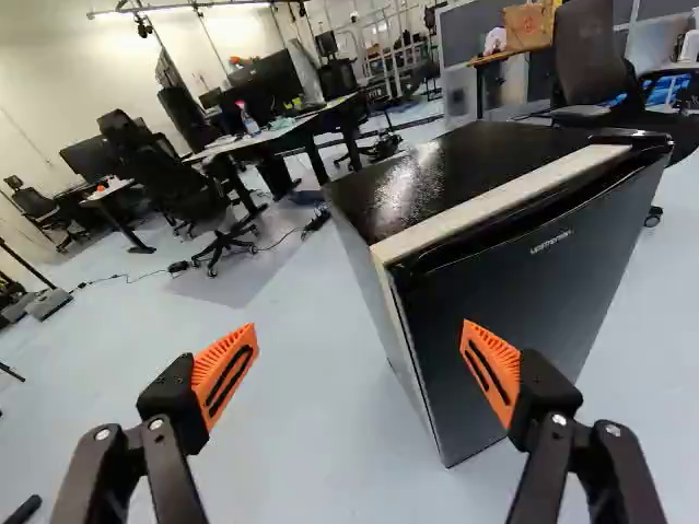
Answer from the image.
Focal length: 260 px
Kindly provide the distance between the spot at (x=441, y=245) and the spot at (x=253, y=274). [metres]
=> Somewhere around 1.975 metres.
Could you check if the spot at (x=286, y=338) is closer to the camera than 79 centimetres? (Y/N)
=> N
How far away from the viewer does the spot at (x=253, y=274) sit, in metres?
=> Roughly 2.096 metres.
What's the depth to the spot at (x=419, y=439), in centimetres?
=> Somewhere near 83.4 centimetres.
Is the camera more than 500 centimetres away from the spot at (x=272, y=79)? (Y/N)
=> N
